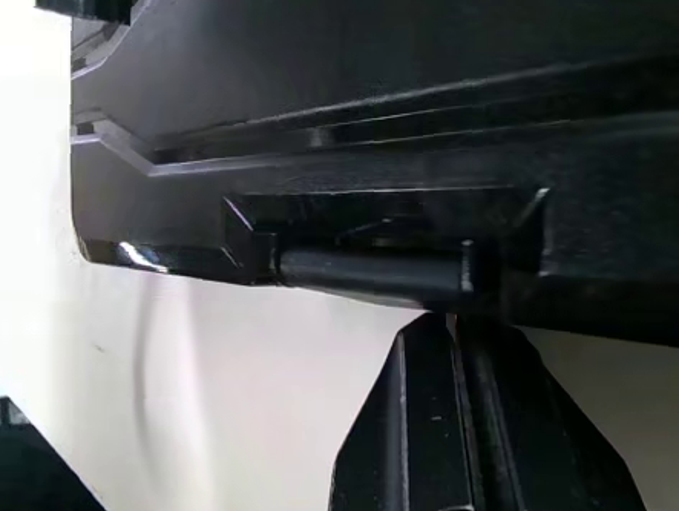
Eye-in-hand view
Operator: As seen in the photo, which lies farther from the camera: the spot at pixel (512, 114) or the spot at pixel (134, 507)?
Robot: The farther one is the spot at pixel (134, 507).
Operator: Range to the latch bar located at (374, 269)?
Robot: Approximately 0.071 m.
Operator: For this photo, is the spot at pixel (20, 367) or the spot at pixel (324, 72) closer to the camera?
Robot: The spot at pixel (324, 72) is nearer the lens.
Operator: Between the spot at pixel (20, 367) and the latch bar located at (374, 269), what's the distance?
Robot: Straight line: 0.229 m.
Operator: how far is it the spot at pixel (578, 17) to the spot at pixel (175, 307)
Robot: Approximately 0.129 m.
Operator: Please identify which of the spot at pixel (578, 17) and the spot at pixel (175, 307) is nearest the camera.
Robot: The spot at pixel (578, 17) is closest.
Operator: What is the Euclidean distance between the spot at pixel (238, 241) and the spot at pixel (512, 114)?
Robot: Estimated: 0.044 m.
